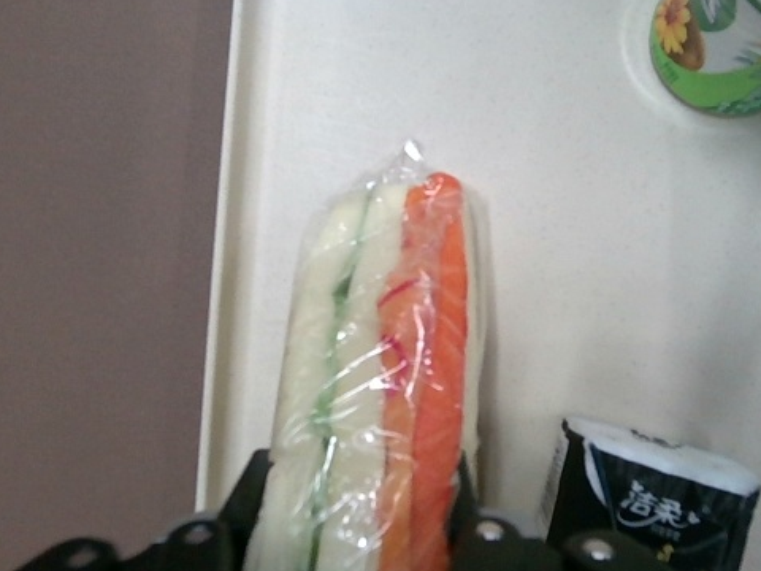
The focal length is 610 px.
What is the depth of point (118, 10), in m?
0.219
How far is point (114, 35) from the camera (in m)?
0.219
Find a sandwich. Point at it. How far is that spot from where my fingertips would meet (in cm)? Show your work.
Where the fingertips would meet: pixel (363, 475), depth ≈ 15.5 cm
Sandwich: pixel (370, 394), depth ≈ 14.1 cm
Ahead = object depth − fingertip depth = 14.1 − 15.5 = -1.4 cm
Right of the fingertips ≈ 0.2 cm
Down from the fingertips ≈ -2.4 cm
Total distance = √(ahead² + right² + down²) = √((-1.4)² + 0.2² + (-2.4)²) = 2.8 cm
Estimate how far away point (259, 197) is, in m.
0.208
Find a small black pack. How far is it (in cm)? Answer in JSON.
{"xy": [653, 506], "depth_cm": 16.4}
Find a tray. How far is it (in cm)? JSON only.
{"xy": [568, 283], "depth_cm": 19.7}
